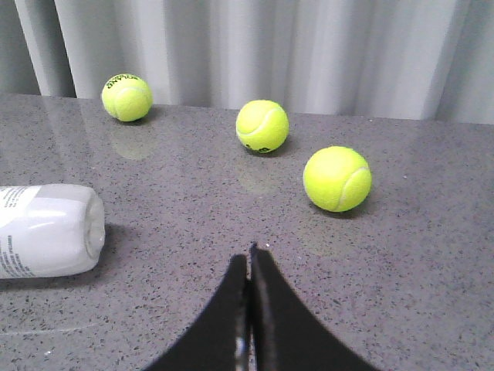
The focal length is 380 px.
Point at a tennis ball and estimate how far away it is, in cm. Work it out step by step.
Pixel: (336, 173)
Endpoints: (303, 178), (370, 178)
Span in the image = 370 - 303 = 67 px
Physical span ~ 6.4 cm
Distance from the camera = focal length * physical span / span in the image = 380 * 6.4 / 67 = 36.3 cm
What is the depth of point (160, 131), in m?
0.542
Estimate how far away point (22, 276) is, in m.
0.283
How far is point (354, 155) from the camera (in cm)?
37.2
